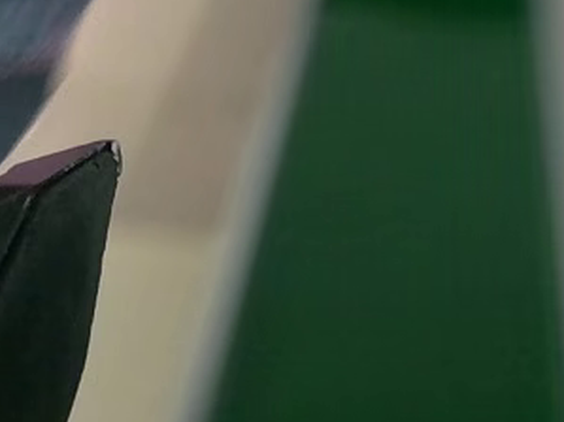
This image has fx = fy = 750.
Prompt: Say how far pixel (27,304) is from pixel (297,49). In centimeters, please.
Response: About 21.9 centimeters.

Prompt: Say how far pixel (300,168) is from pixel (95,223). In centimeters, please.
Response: About 14.1 centimeters.

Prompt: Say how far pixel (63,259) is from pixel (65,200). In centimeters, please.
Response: About 0.7 centimeters.

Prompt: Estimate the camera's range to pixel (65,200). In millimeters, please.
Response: About 86 millimeters.

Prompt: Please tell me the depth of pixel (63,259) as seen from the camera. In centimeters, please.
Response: About 8.5 centimeters.

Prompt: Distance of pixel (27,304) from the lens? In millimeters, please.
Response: About 75 millimeters.

